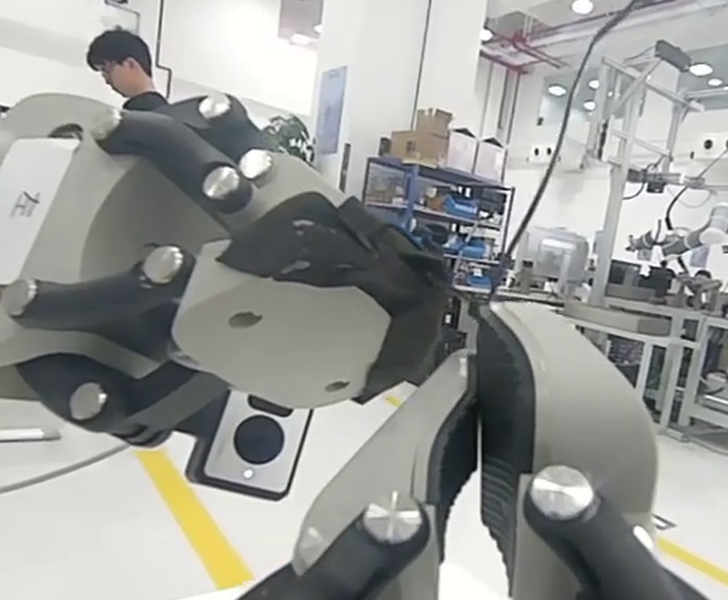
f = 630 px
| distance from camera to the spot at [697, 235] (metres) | 3.59 |
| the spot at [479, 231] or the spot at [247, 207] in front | spot at [247, 207] |
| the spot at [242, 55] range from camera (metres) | 6.96 |
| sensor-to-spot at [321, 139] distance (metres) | 5.71 |
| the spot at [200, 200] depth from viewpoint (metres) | 0.15 |
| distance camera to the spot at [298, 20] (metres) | 7.04 |
